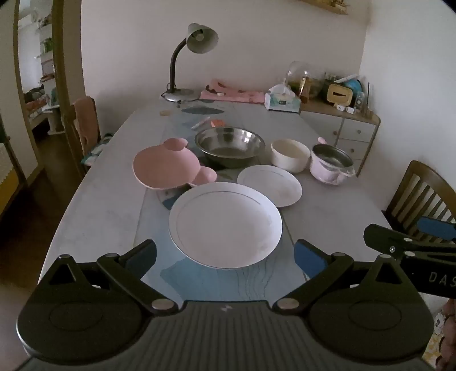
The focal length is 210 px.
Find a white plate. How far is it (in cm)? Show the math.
Position in the image: (227, 226)
Edges: (169, 225), (282, 225)
Span in the image = 282 - 169 = 113 px
True span: about 20.3 cm
Distance from the camera = focal length * true span / span in the image = 210 * 20.3 / 113 = 37.7 cm
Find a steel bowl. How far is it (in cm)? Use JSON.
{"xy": [233, 147], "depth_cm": 63.1}
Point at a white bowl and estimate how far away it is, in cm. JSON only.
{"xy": [285, 148], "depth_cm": 59.9}
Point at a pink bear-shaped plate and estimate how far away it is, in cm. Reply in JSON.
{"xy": [168, 165], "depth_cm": 54.9}
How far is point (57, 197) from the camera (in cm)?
146.0
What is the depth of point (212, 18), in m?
0.932
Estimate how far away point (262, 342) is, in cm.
4.4
